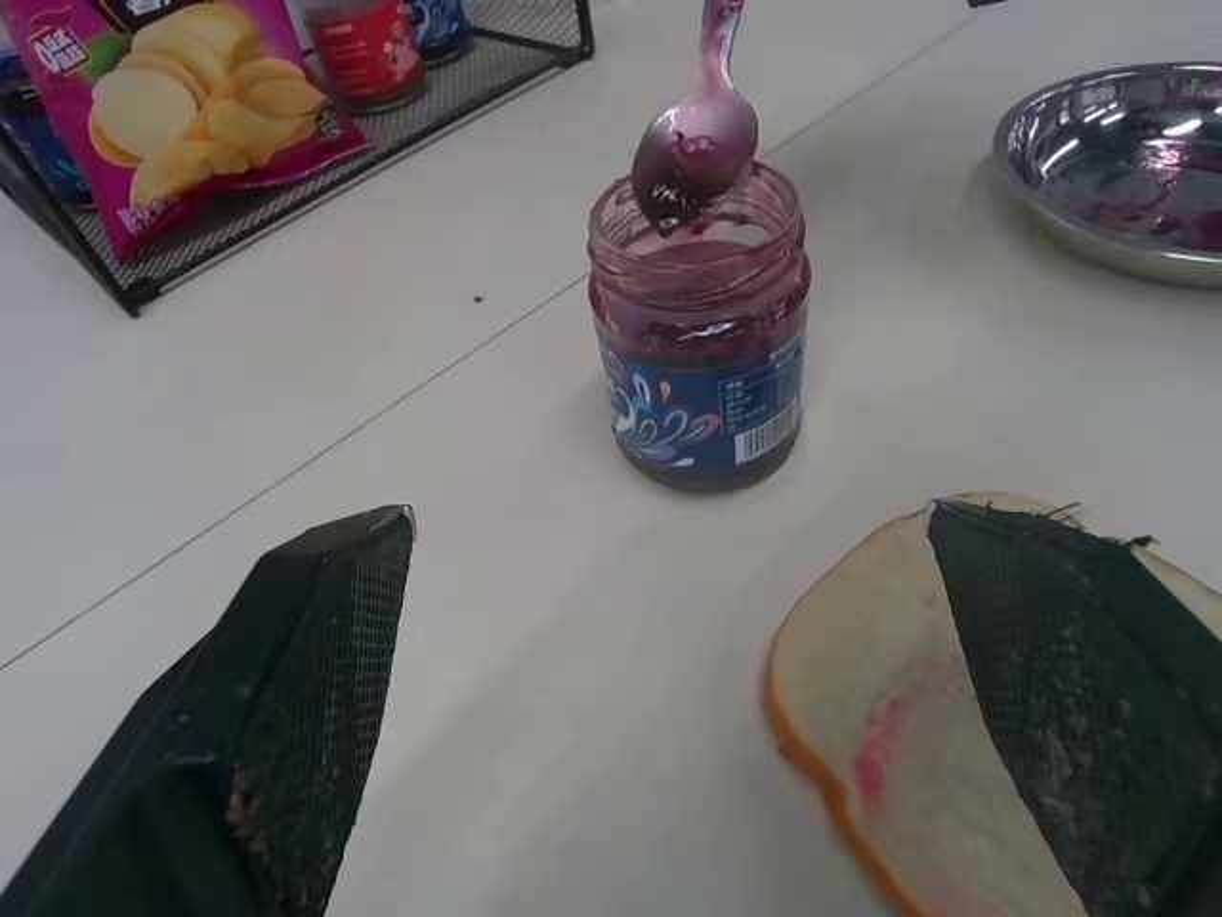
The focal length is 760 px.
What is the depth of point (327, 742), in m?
0.072
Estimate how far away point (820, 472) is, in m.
0.220
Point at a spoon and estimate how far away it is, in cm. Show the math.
Position in the image: (697, 115)
Opposite edges: (674, 104), (757, 143)
Apparent size = √((757 − 674)² + (143 − 104)²) = 92 px
True size ≈ 2.2 cm
Distance = focal length × true size ÷ apparent size = 760 × 2.2 ÷ 92 = 18.2 cm
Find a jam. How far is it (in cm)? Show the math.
Position in the image: (701, 331)
Opposite edges: (600, 342), (805, 321)
Apparent size = √((805 − 600)² + (342 − 321)²) = 206 px
True size ≈ 5.2 cm
Distance = focal length × true size ÷ apparent size = 760 × 5.2 ÷ 206 = 19.2 cm
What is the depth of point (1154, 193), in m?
0.278
